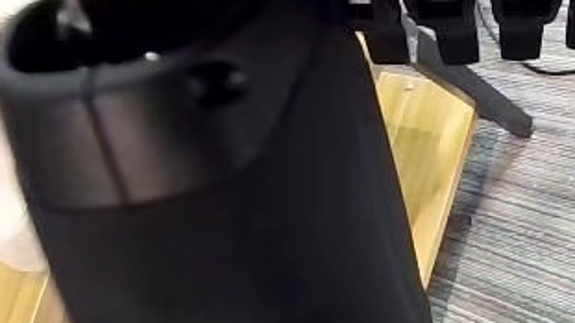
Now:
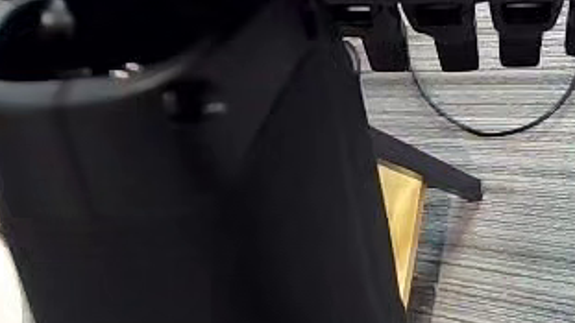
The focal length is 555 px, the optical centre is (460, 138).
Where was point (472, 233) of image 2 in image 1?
[515, 170]
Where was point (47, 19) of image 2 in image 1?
on the gripper
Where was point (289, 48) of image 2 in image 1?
on the gripper
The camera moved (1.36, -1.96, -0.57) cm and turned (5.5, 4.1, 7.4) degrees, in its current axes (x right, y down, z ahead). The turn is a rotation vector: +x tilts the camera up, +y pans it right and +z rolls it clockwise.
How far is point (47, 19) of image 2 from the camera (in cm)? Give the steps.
Match in image 1: it moves with the camera, so can't triangulate
Estimated depth ≈ 5.7 cm
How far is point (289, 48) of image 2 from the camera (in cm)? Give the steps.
Match in image 1: it moves with the camera, so can't triangulate
Estimated depth ≈ 5.7 cm
